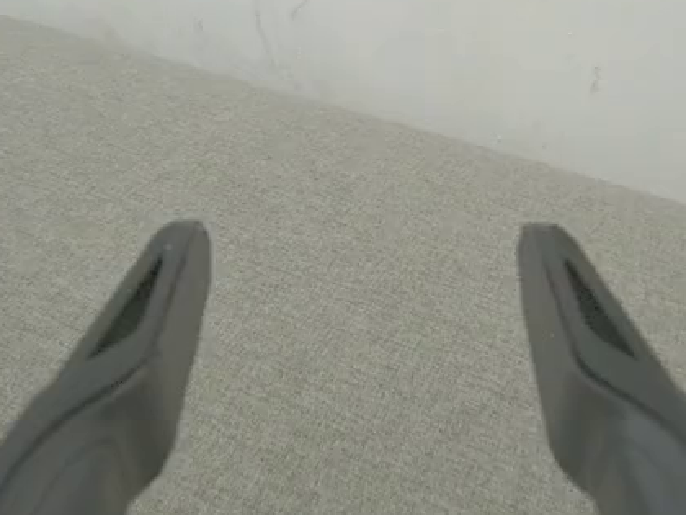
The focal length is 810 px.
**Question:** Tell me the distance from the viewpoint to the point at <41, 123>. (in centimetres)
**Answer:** 41.5 centimetres

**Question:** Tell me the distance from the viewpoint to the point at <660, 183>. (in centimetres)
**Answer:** 54.6 centimetres

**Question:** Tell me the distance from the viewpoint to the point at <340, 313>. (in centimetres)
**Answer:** 31.4 centimetres

